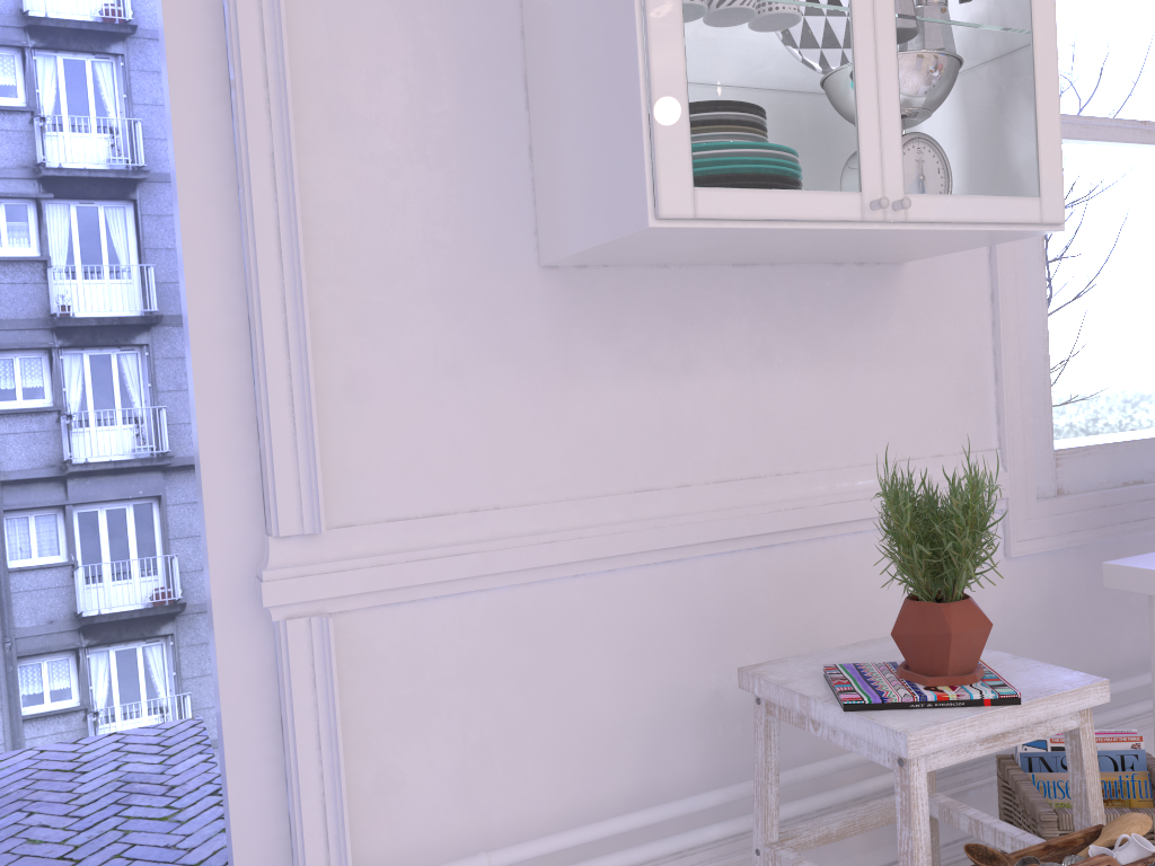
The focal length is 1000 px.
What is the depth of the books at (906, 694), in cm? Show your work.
Edge pixels: (830, 687), (1006, 682)
True size ≈ 26.6 cm
Apparent size = √((1006 − 830)² + (687 − 682)²) = 176 px
Depth = focal length × true size / apparent size = 1000 × 26.6 / 176 = 151.1 cm
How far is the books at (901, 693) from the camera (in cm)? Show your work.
Edge pixels: (830, 687), (1008, 682)
True size ≈ 26.7 cm
Apparent size = √((1008 − 830)² + (687 − 682)²) = 178 px
Depth = focal length × true size / apparent size = 1000 × 26.7 / 178 = 150.0 cm
